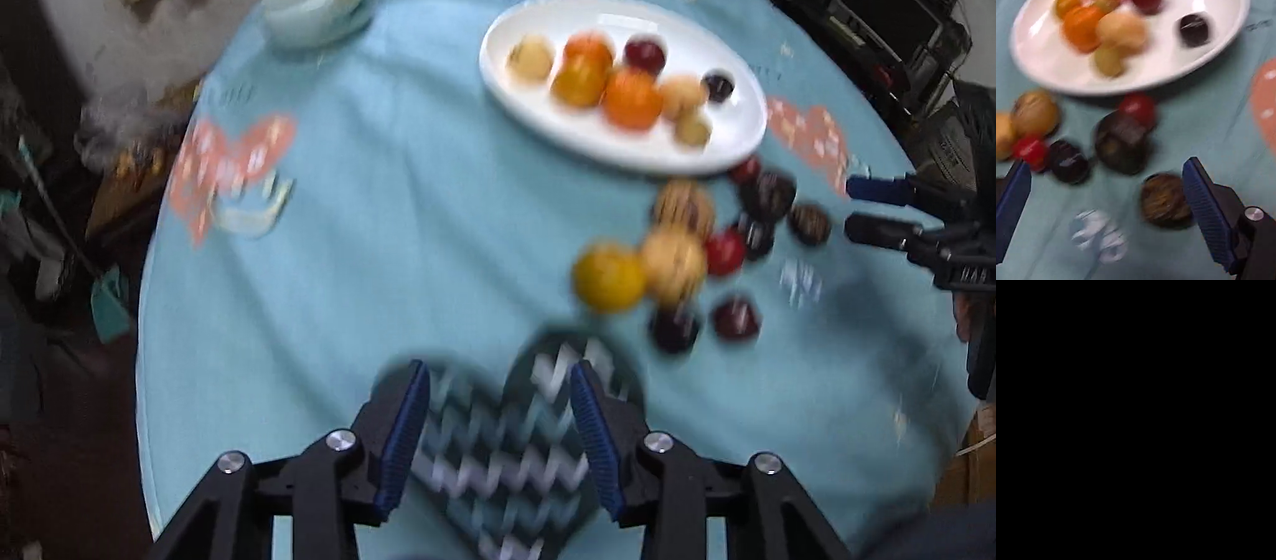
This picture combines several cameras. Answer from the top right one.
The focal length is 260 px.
The picture puts pixel (1207, 164) at a depth of 18.9 cm.
The estimated distance from pixel (1211, 161) to pixel (1207, 164) is 0.4 cm.
Of pixel (1137, 194) and pixel (1162, 3), the shallower in depth is pixel (1137, 194).
